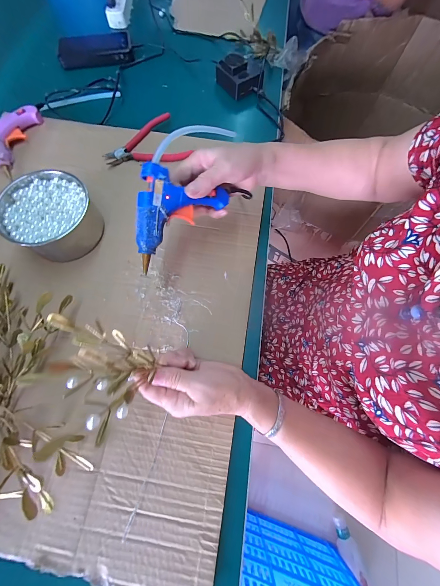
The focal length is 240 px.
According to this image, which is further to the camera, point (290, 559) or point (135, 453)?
point (290, 559)

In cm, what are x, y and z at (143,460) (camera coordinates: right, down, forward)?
(-9.0, 19.6, 30.0)

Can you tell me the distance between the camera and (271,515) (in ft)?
3.074

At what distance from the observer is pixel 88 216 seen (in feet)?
1.219

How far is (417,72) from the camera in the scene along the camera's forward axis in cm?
71.5

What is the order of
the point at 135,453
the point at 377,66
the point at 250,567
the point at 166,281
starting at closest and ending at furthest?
the point at 135,453, the point at 166,281, the point at 250,567, the point at 377,66

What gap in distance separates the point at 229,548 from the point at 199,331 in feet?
0.782

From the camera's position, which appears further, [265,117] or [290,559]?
[290,559]

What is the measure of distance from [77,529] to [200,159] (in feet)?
1.429

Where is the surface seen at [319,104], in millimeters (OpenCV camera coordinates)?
(352, -670, 824)

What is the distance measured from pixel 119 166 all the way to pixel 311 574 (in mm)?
1145

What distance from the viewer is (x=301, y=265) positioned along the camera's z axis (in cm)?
50.1

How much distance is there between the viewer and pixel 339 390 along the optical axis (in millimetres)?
355

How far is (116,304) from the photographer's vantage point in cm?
35.6

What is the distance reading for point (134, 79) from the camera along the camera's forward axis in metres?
0.524

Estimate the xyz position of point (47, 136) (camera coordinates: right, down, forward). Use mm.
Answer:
(-332, -304, 463)

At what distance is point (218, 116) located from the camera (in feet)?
1.649

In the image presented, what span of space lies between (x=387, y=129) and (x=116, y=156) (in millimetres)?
993

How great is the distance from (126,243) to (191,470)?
0.325m

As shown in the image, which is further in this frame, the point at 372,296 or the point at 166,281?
the point at 166,281

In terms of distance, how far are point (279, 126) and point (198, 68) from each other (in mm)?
250

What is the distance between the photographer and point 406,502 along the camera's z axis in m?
0.239

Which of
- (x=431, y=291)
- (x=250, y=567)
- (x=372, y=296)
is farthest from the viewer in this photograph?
(x=250, y=567)
